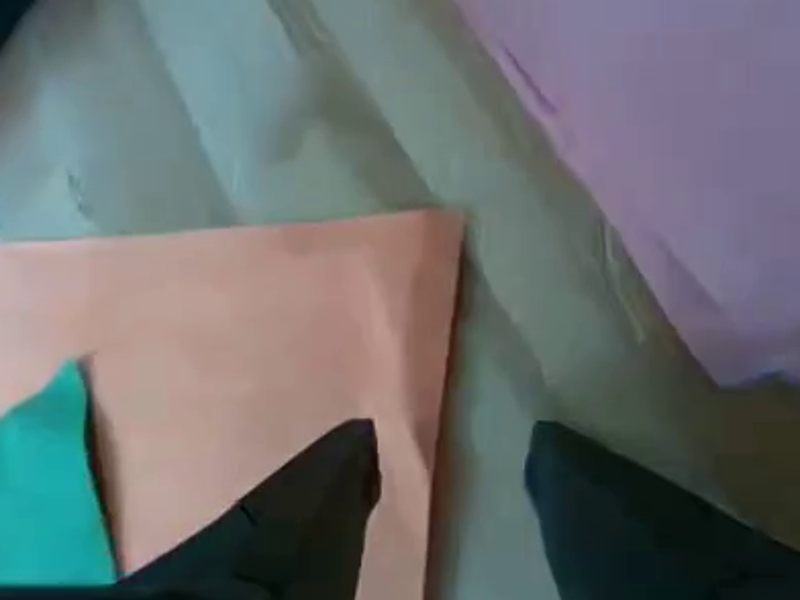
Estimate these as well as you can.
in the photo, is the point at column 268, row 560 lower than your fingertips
Yes.
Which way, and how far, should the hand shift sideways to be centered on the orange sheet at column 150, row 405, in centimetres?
7.3 cm to the left, roughly.
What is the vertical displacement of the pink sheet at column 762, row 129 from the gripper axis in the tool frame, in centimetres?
Moving 5.1 cm up aligns it.
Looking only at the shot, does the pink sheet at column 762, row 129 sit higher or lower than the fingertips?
In the shot, the pink sheet at column 762, row 129 appears higher than the fingertips.
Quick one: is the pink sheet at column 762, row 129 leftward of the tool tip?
No.
